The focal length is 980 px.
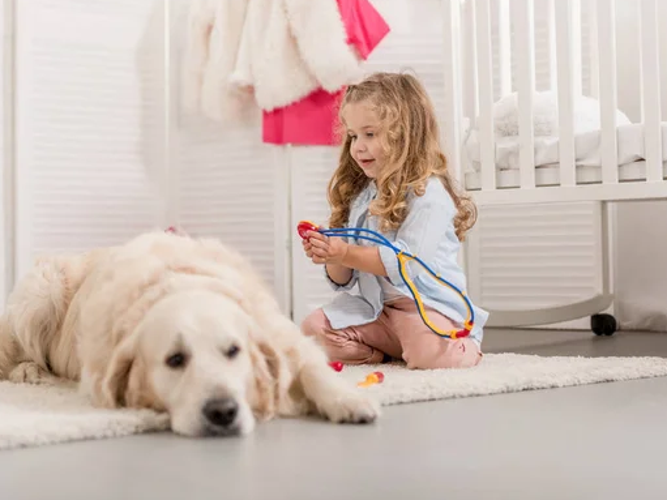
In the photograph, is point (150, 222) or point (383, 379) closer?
point (383, 379)

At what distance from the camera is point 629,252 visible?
3.91 m

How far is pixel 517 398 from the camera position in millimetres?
1847

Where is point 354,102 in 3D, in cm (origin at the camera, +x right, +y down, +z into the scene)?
(5, -37, 247)

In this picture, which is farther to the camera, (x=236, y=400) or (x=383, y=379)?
(x=383, y=379)

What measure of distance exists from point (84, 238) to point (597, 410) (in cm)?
274

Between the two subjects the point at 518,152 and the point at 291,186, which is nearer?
the point at 518,152

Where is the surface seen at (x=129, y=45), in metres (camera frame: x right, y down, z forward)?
(-0.85, -0.86, 4.11)

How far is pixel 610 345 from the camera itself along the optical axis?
3062 millimetres

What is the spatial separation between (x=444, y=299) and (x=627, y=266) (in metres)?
1.78

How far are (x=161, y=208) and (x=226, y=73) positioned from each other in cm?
69

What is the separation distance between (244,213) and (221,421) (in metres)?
2.61

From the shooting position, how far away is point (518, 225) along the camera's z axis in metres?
3.99

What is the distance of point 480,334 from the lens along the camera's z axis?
2450 millimetres

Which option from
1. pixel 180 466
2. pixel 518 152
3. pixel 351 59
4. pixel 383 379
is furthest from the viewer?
pixel 351 59

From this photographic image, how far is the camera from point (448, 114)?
9.87 feet

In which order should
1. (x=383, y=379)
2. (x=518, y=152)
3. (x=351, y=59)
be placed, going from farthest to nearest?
(x=351, y=59) > (x=518, y=152) > (x=383, y=379)

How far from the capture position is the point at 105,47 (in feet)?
13.3

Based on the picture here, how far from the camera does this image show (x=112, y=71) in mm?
4081

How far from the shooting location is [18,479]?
1.20m

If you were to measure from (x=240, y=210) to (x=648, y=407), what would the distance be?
251 cm

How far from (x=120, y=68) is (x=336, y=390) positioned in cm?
284

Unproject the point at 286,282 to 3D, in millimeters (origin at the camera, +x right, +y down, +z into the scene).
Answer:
(-185, 128, 3850)
